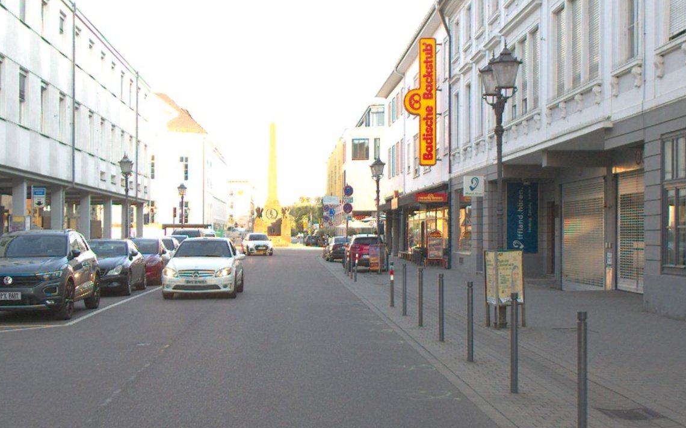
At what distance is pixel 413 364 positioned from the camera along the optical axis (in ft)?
37.8

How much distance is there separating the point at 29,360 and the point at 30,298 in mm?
5236

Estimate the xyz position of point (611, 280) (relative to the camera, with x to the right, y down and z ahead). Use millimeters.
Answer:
(7502, 1771, 27274)

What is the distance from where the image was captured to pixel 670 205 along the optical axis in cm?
1859

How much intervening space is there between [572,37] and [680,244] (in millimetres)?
8607

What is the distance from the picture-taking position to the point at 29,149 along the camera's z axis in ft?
123

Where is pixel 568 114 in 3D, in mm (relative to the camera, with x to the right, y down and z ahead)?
(5786, -2433, 25131)

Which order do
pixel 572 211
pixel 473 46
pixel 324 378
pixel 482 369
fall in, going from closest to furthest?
pixel 324 378 < pixel 482 369 < pixel 572 211 < pixel 473 46

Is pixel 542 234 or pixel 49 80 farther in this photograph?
pixel 49 80

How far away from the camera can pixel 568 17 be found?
82.7 ft

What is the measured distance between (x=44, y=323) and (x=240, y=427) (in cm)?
992

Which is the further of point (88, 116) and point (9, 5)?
point (88, 116)

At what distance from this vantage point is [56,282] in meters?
16.8

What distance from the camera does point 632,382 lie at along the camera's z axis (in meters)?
10.3

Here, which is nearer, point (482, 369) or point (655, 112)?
point (482, 369)

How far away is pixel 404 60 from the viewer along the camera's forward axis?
56.7m

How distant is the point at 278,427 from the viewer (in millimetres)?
7612

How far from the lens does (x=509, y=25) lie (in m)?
31.2

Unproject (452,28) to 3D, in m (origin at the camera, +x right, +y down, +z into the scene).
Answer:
(4.81, -7.79, 42.99)

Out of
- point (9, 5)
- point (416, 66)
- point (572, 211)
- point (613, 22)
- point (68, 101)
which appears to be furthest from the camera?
point (416, 66)

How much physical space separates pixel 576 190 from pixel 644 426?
2332 centimetres

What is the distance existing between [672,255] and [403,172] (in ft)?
138

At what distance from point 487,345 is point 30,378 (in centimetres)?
648
